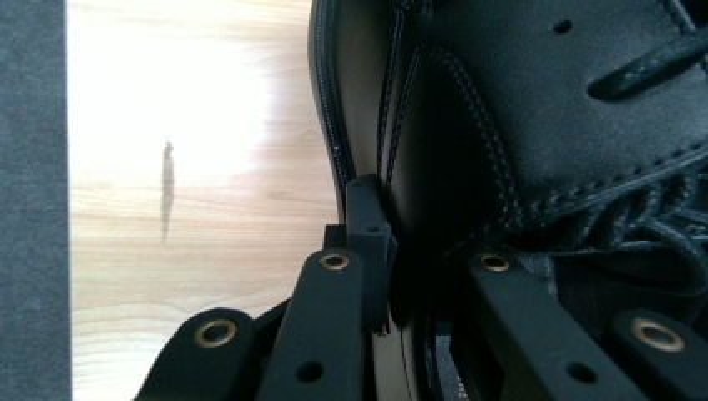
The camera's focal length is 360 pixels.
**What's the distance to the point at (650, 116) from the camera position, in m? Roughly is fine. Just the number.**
0.06

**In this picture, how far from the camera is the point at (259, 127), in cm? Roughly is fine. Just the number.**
34

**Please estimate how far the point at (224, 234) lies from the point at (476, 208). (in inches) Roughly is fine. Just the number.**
12

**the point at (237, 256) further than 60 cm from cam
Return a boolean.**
False

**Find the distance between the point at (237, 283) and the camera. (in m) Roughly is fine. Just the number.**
0.34

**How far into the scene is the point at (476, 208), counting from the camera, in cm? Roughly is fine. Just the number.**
7

